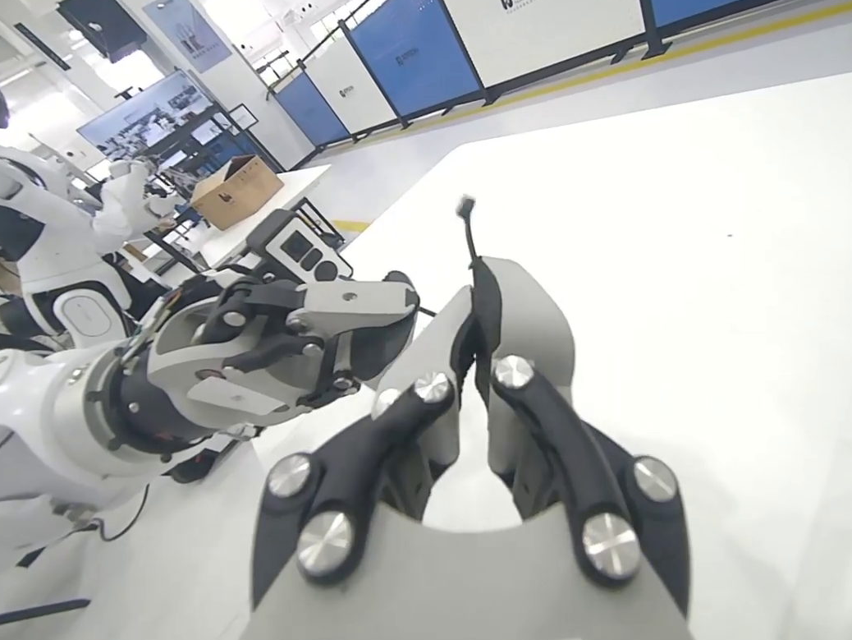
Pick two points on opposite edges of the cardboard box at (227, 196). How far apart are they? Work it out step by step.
Physical span ≈ 36.0 cm
Edge pixels: (201, 215), (269, 168)
Apparent span = √((269 - 201)² + (215 - 168)²) = 83 px
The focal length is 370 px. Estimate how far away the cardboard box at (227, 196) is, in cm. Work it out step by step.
Depth = focal length · physical span / apparent span = 370 · 36.0 / 83 = 160.5 cm
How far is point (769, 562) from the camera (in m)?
0.152
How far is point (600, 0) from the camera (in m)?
1.999
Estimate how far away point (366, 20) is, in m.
2.906
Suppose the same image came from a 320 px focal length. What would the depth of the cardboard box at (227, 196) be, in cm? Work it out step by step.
Depth = focal length · physical span / apparent span = 320 · 36.0 / 83 = 138.8 cm
